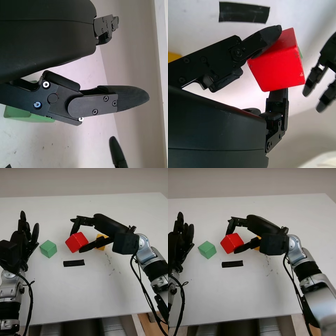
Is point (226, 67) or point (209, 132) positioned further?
point (226, 67)

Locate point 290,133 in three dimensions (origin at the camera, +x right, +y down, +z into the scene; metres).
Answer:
(0.283, 0.362, 0.993)

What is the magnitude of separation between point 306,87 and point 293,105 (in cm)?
36.2

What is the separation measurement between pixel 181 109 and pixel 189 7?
0.568 feet

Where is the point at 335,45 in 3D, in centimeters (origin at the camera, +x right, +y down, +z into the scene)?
(16.2, -7.5, 26.1)

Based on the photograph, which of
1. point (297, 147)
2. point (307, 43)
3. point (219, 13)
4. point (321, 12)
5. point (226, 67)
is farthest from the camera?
point (297, 147)

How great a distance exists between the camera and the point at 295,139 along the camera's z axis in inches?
38.41

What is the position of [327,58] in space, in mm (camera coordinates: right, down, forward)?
(158, -53, 283)

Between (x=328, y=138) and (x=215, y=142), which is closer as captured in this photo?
(x=215, y=142)

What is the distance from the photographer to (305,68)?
44.1cm

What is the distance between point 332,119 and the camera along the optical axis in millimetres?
1143

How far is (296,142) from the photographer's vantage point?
0.96 meters

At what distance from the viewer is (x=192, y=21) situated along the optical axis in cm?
19.2

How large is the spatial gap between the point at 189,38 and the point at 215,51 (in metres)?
0.15

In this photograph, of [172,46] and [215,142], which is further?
[172,46]

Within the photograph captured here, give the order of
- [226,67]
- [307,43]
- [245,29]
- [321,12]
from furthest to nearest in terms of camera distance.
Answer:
[307,43] > [321,12] > [245,29] > [226,67]

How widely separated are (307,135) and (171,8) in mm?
1100

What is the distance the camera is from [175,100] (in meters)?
0.05

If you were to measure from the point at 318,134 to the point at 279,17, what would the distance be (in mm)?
1048

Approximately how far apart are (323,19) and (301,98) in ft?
1.41

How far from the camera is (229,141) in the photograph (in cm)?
6.9

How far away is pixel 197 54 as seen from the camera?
0.08 meters

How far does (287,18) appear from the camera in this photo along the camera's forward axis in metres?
0.26
